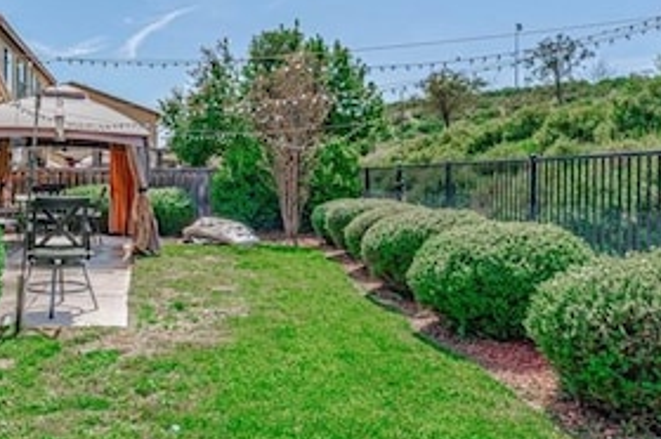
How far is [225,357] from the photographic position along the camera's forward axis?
5.21 m

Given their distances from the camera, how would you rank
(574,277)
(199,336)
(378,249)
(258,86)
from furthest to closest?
(258,86) > (378,249) > (199,336) > (574,277)

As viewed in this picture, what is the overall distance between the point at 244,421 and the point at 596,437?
2.16 m

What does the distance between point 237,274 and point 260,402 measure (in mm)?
5505

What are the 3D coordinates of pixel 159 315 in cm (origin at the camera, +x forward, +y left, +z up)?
(658, 195, -105)

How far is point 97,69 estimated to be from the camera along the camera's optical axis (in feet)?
43.6

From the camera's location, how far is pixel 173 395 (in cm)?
430

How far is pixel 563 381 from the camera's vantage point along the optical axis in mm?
4681

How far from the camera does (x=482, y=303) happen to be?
606 cm

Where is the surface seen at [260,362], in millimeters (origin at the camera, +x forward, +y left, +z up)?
(5149, 640, -1183)

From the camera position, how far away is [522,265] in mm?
5873

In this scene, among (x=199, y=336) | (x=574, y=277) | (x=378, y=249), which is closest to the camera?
(x=574, y=277)

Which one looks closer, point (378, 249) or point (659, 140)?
point (378, 249)

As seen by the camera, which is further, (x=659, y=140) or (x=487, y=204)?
(x=659, y=140)

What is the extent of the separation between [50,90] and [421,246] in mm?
5832

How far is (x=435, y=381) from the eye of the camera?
5.00 meters

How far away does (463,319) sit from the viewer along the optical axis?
628 cm

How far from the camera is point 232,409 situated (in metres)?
4.11

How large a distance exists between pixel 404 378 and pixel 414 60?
1238cm

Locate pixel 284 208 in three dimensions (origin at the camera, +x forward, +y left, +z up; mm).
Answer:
(15550, 1334, 305)

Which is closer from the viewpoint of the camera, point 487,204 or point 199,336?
point 199,336

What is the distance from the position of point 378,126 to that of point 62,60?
14386 mm

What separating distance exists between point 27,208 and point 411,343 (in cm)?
440
